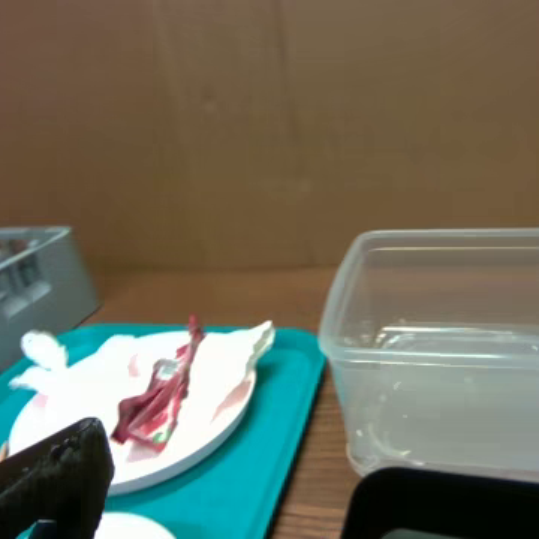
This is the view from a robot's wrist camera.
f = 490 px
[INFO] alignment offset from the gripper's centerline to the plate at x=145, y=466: left 13.8 centimetres, down 19.8 centimetres
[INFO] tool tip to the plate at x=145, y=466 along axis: 18.0 centimetres
